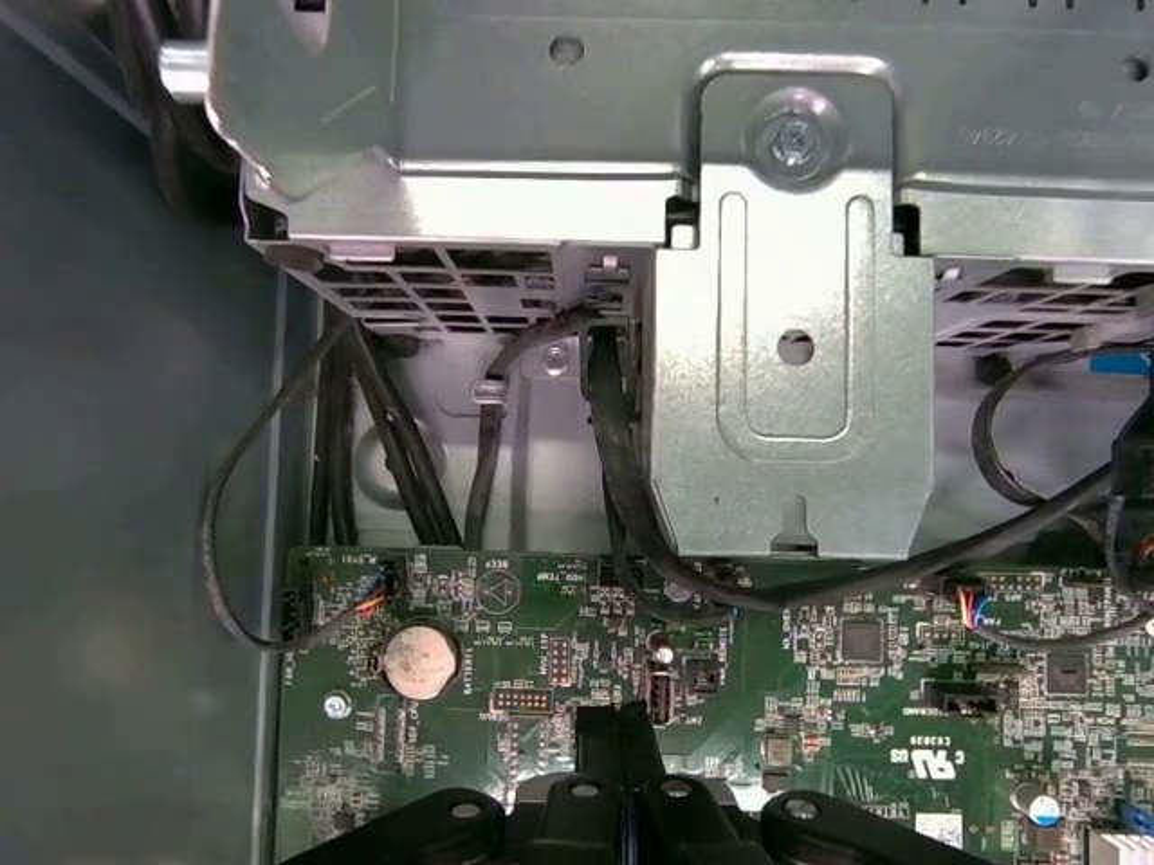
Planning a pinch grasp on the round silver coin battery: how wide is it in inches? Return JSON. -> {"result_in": 0.8}
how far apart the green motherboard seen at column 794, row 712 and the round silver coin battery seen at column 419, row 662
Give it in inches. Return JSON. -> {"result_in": 4.1}
